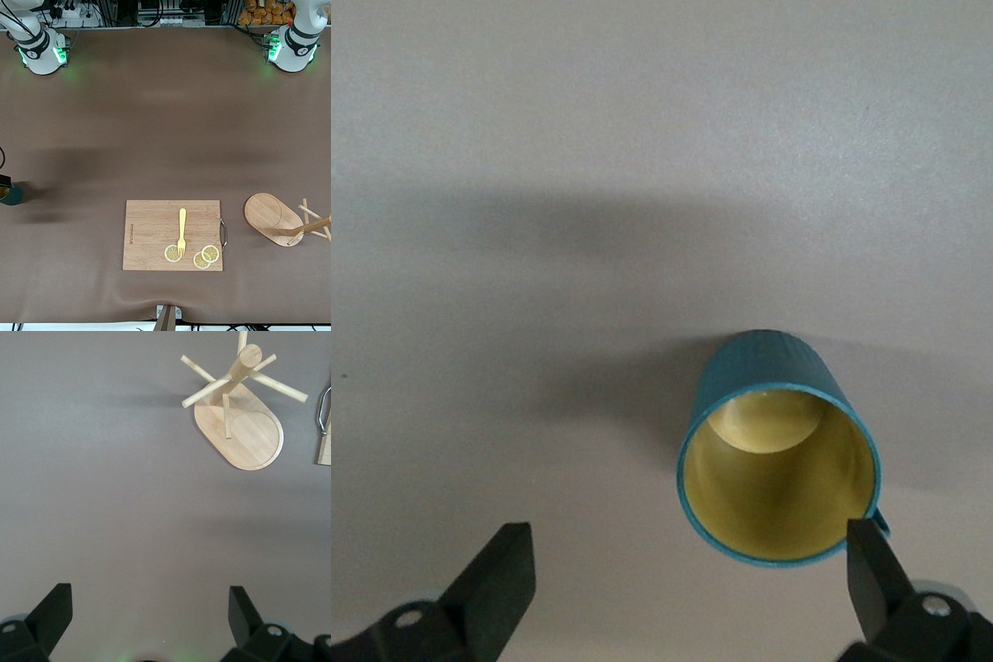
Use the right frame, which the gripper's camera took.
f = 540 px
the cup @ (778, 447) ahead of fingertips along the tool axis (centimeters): 14.4
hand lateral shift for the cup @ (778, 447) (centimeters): right 4.2
